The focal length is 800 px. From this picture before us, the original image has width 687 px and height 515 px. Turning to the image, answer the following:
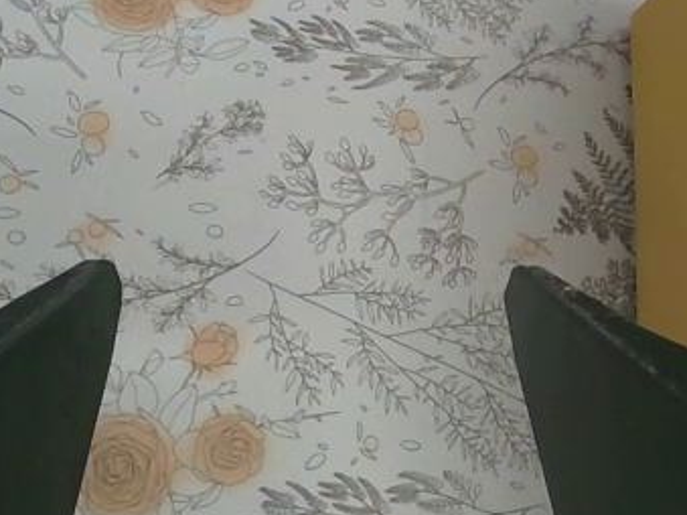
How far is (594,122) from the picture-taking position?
384mm

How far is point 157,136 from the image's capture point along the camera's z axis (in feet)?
1.10

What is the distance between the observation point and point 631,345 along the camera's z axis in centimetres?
10.5

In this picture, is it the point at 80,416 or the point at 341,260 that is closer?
the point at 80,416

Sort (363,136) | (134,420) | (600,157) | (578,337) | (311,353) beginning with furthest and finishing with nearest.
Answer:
1. (600,157)
2. (363,136)
3. (311,353)
4. (134,420)
5. (578,337)

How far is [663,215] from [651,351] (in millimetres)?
262

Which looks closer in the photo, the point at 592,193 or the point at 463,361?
the point at 463,361

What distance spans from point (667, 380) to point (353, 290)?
0.25m

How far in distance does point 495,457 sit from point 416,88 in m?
0.17

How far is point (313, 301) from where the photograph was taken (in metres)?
0.34

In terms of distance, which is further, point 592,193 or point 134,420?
point 592,193

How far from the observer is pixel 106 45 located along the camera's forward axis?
0.34 m

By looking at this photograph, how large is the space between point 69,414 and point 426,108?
10.67 inches

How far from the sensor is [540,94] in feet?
1.25

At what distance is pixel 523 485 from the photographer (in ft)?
1.10

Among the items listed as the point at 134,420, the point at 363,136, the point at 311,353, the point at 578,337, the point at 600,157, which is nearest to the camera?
the point at 578,337

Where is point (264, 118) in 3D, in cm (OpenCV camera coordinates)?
(-3.5, -6.2, 34.8)

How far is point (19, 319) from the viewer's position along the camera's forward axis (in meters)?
0.11

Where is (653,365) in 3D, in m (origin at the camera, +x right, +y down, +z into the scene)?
(0.037, 0.013, 0.097)

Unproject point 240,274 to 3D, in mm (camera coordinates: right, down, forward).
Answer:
(-43, 7, 331)

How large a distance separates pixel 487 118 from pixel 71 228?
193 mm

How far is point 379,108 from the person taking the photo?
1.185ft

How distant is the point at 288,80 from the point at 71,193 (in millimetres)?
107
